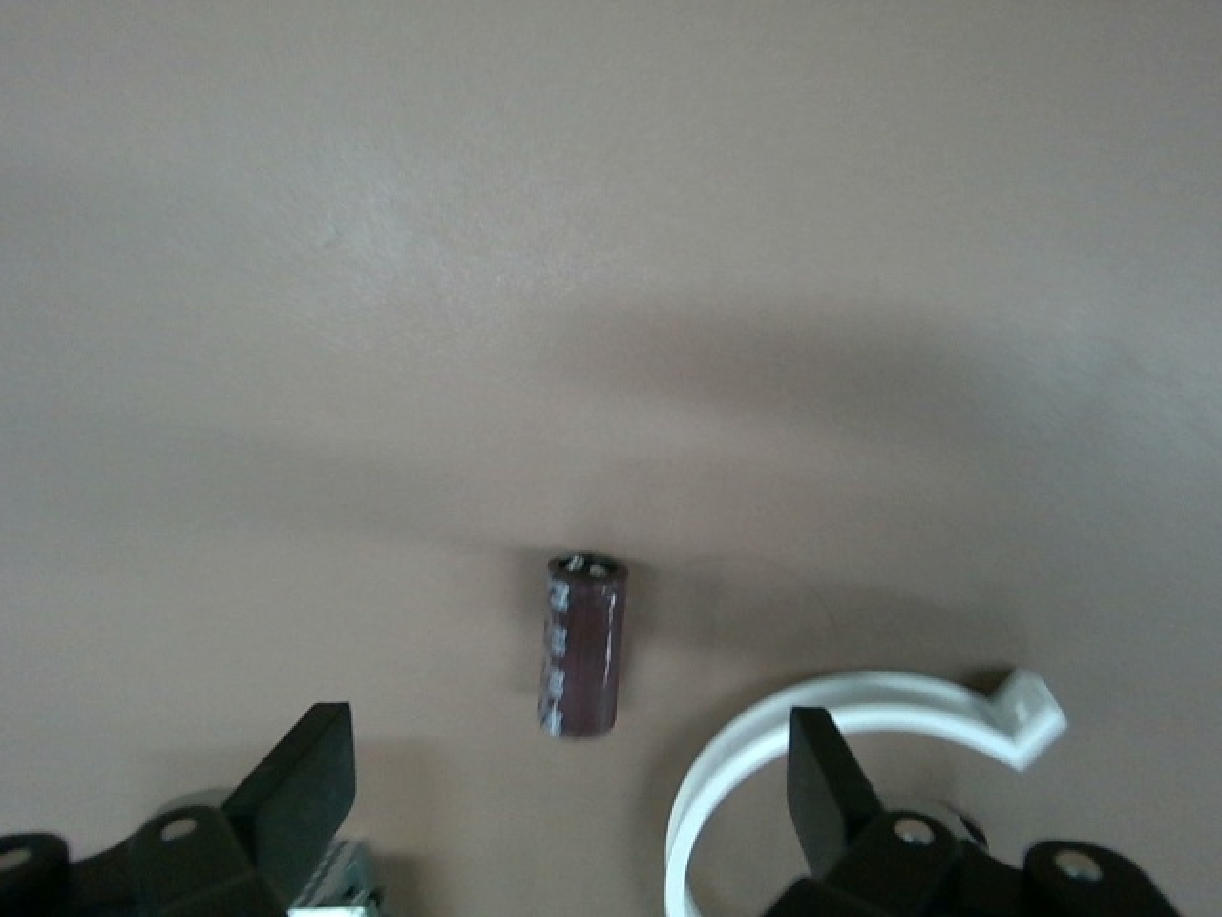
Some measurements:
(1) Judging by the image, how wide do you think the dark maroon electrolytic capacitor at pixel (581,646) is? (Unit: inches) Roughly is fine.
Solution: 1 in.
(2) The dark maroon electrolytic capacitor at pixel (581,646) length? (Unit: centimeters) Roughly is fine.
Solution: 7 cm.
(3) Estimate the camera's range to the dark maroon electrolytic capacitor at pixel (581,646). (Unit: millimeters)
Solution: 255 mm.
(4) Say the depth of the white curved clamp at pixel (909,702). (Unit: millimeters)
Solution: 268 mm.
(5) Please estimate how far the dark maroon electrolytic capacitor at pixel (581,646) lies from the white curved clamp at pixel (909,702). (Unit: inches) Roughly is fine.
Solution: 5 in.
